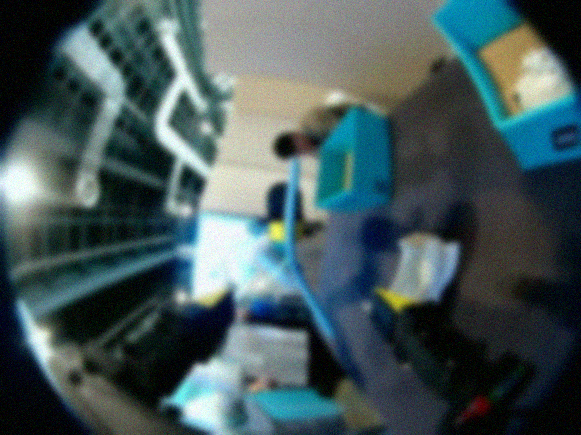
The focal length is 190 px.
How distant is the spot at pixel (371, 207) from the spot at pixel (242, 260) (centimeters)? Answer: 157 centimetres
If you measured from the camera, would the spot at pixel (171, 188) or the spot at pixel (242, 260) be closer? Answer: The spot at pixel (242, 260)
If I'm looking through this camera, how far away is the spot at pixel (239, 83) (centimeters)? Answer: 172 centimetres
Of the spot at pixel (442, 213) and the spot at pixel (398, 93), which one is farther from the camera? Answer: The spot at pixel (398, 93)
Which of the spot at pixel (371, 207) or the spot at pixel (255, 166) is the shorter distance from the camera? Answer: The spot at pixel (371, 207)
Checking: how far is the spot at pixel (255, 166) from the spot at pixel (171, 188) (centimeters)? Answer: 408 centimetres
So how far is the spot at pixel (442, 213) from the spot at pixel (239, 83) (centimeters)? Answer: 239 centimetres
